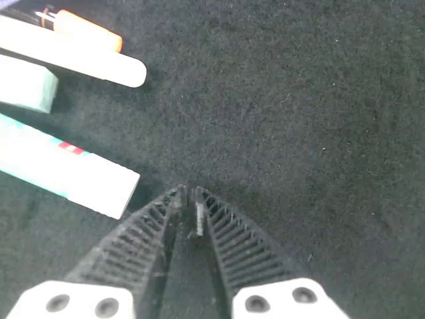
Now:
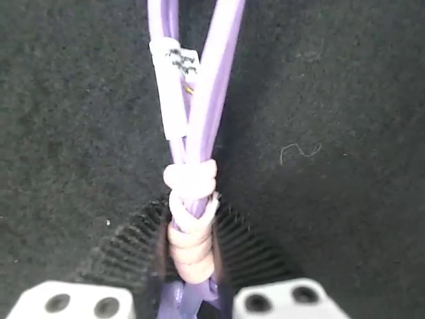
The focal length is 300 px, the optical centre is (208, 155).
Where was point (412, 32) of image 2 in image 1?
out of view
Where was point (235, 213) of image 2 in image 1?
on the gripper
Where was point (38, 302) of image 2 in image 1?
on the gripper
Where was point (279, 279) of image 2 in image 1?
on the gripper
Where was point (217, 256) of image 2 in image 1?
moved
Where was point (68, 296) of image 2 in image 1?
on the gripper
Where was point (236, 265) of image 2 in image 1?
on the gripper
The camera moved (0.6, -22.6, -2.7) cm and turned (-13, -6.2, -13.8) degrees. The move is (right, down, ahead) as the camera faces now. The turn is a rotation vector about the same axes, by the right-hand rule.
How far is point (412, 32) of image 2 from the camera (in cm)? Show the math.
Match in image 1: out of view, so can't triangulate
Depth by eye ≈ 12.2 cm
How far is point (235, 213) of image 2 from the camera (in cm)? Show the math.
Match in image 1: it moves with the camera, so can't triangulate
Depth by eye ≈ 11.5 cm
